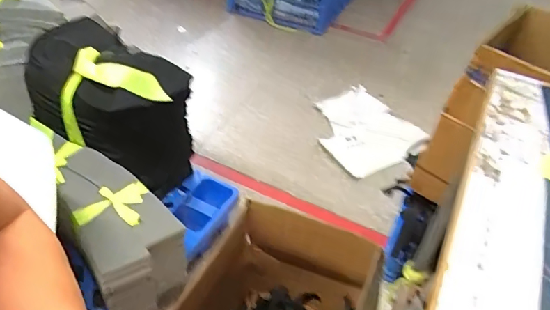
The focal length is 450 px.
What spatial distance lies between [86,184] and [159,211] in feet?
0.655

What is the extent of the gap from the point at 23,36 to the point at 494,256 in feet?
4.269

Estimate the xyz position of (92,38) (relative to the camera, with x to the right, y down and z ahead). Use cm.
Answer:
(-50.9, -32.5, 122.9)

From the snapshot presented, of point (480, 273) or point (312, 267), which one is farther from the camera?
point (312, 267)

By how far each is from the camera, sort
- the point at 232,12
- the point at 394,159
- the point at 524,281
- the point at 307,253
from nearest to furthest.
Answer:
the point at 524,281
the point at 307,253
the point at 394,159
the point at 232,12

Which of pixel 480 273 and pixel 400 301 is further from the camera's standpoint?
pixel 400 301

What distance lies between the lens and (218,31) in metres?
2.382

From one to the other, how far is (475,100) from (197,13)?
193.1 centimetres

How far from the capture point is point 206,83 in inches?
81.17

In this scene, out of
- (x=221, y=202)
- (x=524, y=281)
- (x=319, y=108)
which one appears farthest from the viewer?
(x=319, y=108)

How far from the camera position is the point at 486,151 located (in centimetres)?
63.1

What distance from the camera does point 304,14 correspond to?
91.34 inches

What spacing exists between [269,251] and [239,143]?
724 millimetres

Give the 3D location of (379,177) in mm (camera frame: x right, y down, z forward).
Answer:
(364, 80, 1576)

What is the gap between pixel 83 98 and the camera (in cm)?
100.0

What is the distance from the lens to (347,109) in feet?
6.169

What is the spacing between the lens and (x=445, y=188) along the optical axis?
1.066 meters

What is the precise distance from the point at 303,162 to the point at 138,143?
0.788 meters

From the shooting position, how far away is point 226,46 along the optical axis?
234.2 centimetres

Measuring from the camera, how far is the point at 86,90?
101.3 cm

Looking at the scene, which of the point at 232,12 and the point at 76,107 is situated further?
the point at 232,12

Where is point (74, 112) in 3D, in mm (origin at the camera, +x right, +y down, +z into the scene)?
(-482, -102, 1058)

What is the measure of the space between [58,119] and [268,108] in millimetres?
1000
